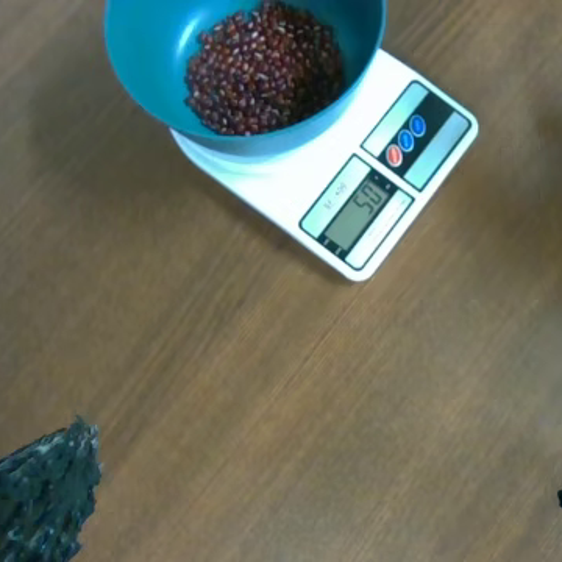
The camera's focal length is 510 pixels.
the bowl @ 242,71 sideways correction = 6.8cm to the left.
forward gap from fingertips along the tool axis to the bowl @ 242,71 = 31.0cm.
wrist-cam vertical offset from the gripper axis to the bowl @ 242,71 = 4.9cm up.
